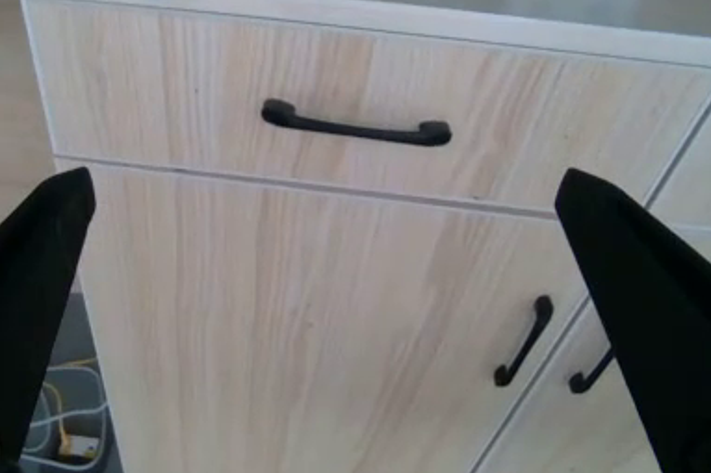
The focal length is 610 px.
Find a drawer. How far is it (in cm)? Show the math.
Pixel: (247, 71)
Edges: (42, 74), (676, 145)
Apparent size = sqrt((676 - 42)^2 + (145 - 74)^2) = 638 px
Real size: about 42.7 cm
Depth = focal length * real size / apparent size = 610 * 42.7 / 638 = 40.8 cm
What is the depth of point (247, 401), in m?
0.68
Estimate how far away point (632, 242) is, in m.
0.10
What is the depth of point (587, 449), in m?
0.69
